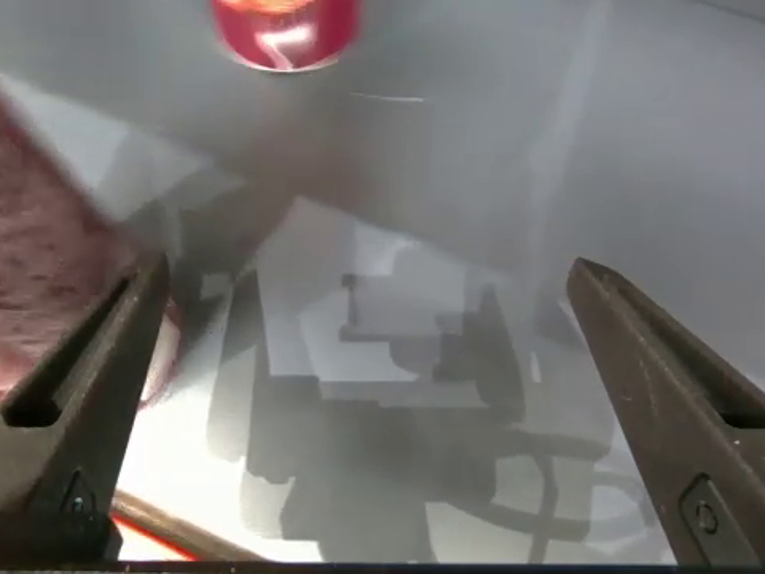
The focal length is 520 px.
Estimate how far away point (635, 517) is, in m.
0.17
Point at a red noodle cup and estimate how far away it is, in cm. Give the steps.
Position in the image: (282, 34)
Edge pixels: (222, 35), (354, 35)
Size in the image = 354 - 222 = 132 px
Real size ~ 5.8 cm
Depth = focal length * real size / size in the image = 520 * 5.8 / 132 = 22.8 cm
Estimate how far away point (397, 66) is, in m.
0.23
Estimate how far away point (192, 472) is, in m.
0.17
